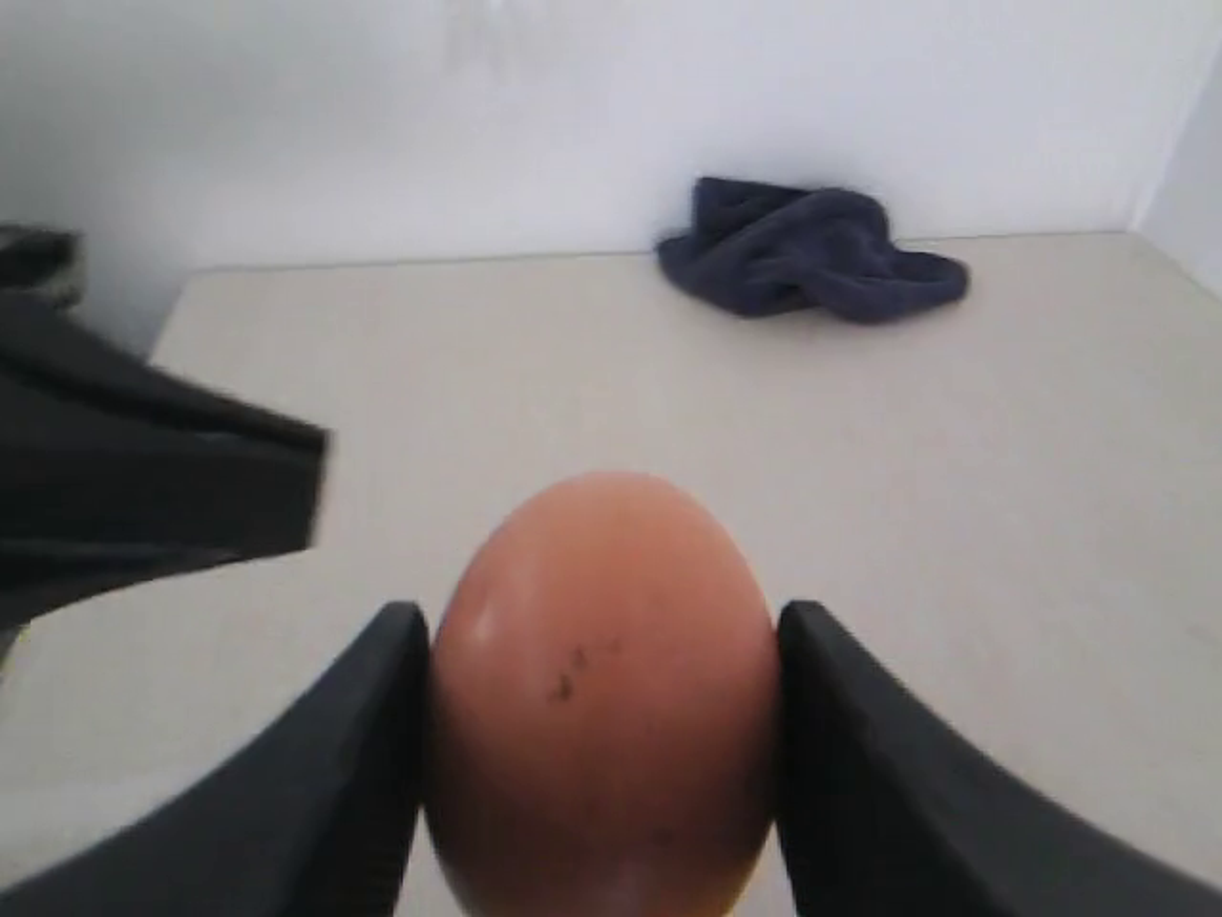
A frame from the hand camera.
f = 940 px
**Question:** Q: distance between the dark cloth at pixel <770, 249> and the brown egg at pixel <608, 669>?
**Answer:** The vector from the dark cloth at pixel <770, 249> to the brown egg at pixel <608, 669> has a length of 55.7 cm.

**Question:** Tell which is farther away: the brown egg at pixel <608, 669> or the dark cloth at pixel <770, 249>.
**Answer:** Comparing how far the brown egg at pixel <608, 669> and the dark cloth at pixel <770, 249> are from the camera, the farther is the dark cloth.

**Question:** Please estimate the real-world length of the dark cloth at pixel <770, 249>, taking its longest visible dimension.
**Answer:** End to end, the dark cloth at pixel <770, 249> spans about 21.5 cm.

